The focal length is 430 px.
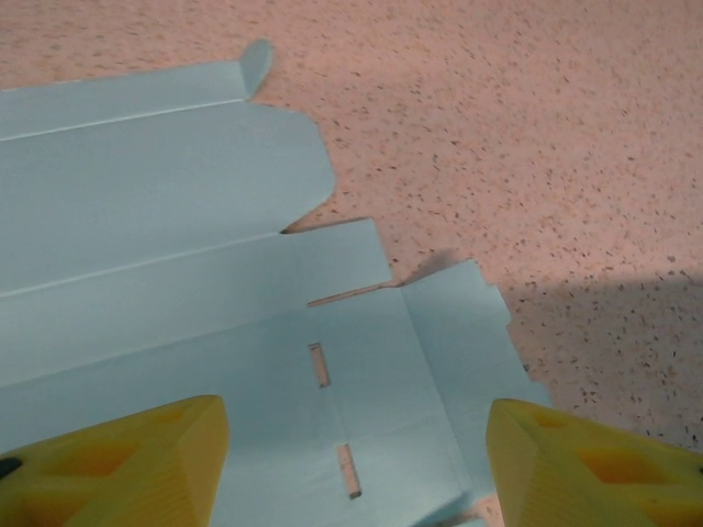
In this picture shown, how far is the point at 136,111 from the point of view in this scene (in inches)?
9.88

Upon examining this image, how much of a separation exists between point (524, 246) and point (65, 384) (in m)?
0.228

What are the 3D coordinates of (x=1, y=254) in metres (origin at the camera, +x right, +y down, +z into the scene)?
(-0.170, -0.004, 0.205)

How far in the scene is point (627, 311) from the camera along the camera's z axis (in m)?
0.214

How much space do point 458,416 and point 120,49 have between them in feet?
0.985

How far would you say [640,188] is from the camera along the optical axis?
0.251 metres

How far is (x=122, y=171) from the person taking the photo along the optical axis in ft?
0.757

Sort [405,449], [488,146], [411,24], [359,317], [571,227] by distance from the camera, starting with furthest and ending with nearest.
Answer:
[411,24] → [488,146] → [571,227] → [359,317] → [405,449]

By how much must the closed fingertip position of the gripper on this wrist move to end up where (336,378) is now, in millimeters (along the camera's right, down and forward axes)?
(-8, 17, 97)

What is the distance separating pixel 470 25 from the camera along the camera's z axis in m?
0.312

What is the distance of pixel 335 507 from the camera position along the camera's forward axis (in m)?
0.167

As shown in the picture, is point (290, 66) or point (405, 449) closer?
point (405, 449)

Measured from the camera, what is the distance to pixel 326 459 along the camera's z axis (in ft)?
0.572

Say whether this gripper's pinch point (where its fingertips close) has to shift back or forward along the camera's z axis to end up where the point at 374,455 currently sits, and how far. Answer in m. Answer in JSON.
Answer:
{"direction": "forward", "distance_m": 0.083}

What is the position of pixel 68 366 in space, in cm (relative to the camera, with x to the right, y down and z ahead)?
(-12.3, 4.5, 18.4)

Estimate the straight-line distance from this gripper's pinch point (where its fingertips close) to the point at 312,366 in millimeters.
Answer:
101

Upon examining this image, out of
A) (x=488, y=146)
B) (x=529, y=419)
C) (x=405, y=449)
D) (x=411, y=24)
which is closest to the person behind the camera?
(x=529, y=419)

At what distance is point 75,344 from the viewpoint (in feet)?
0.619

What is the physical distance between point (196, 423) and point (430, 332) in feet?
0.456

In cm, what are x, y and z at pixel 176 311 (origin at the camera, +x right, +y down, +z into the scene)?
(-8.1, 2.2, 19.8)

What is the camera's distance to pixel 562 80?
291 mm

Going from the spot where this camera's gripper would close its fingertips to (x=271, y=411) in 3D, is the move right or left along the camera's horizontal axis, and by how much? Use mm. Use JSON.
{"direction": "left", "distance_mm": 35}

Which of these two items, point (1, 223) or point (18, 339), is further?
point (1, 223)

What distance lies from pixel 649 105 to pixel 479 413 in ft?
0.804

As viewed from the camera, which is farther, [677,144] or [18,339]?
[677,144]

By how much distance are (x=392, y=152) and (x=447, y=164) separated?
3.3 cm

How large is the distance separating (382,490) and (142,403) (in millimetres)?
106
